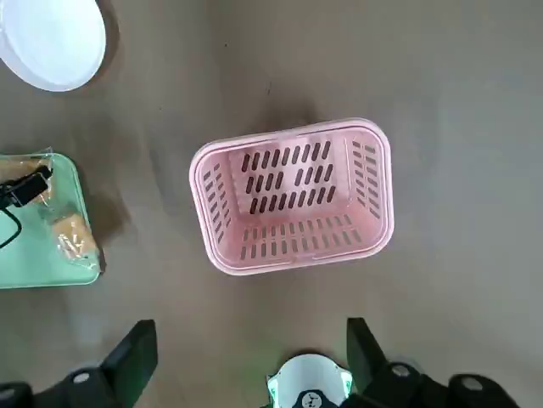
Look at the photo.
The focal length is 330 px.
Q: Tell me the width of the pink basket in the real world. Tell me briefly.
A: The physical width of the pink basket comes out to 0.191 m.
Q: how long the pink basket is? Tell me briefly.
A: At its longest, the pink basket measures roughly 0.270 m.
